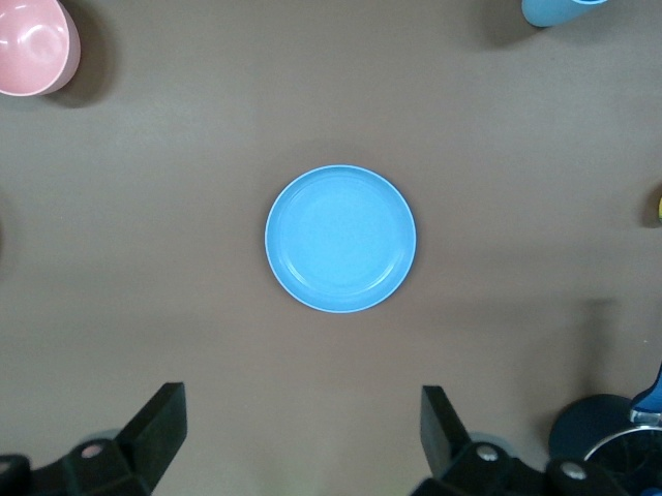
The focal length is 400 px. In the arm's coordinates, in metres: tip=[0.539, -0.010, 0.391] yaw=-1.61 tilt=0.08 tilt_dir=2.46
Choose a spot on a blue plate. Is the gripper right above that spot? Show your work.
Blue plate: at (341, 229)
Spot straight below the gripper: (335, 243)
Error right in the image ≈ 0.008 m
Error up in the image ≈ 0.018 m
Image right, in the arm's axes = (cos(yaw), sin(yaw)) = (cos(-1.61), sin(-1.61)) = (-0.039, -0.999)
Image up, in the arm's axes = (-sin(yaw), cos(yaw)) = (0.999, -0.039)
Move = error right · image right + error up · image up = 0.008 · (-0.039, -0.999) + 0.018 · (0.999, -0.039) = (0.018, -0.009) m
Goal = tip + move = (0.539, -0.010) + (0.018, -0.009) = (0.557, -0.019) m
Length of the move = √(0.018² + (-0.009)²) = 0.02012 m
Lined up (within 0.02 m)? 0.02012 ≥ 0.02, so no
